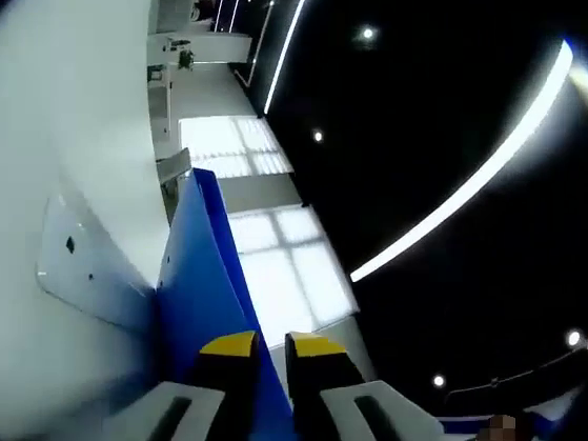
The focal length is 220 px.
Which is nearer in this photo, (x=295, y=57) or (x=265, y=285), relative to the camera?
(x=265, y=285)

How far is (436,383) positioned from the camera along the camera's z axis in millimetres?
1827

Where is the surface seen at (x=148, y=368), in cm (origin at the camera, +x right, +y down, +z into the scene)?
(-16.0, 16.7, 16.9)

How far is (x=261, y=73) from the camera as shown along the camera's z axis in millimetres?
4353

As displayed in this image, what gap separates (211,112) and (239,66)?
2.44m

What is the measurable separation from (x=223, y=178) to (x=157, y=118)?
53.36 inches

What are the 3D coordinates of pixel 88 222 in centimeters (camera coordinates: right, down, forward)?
(-16.1, -0.1, 12.0)

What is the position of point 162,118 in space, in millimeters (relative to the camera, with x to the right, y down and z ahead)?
(-1773, -1442, 2445)

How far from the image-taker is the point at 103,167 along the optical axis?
16.1 cm

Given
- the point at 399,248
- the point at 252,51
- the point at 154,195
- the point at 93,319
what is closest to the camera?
the point at 93,319

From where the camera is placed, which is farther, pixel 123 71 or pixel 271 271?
pixel 271 271

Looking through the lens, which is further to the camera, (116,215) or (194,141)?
(194,141)

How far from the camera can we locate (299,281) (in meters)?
2.69

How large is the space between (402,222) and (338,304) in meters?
1.30

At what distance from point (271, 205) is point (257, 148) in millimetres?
1281

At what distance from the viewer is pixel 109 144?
0.18 metres

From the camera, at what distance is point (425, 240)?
2100mm

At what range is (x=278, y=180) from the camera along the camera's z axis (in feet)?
11.39

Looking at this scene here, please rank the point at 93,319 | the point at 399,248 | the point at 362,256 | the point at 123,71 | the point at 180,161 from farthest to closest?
the point at 362,256 > the point at 399,248 > the point at 180,161 > the point at 123,71 > the point at 93,319

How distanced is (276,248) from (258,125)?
2724 mm

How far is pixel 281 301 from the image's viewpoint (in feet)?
8.10

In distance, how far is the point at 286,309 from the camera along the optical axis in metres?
2.43

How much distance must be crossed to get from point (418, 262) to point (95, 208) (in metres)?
2.65
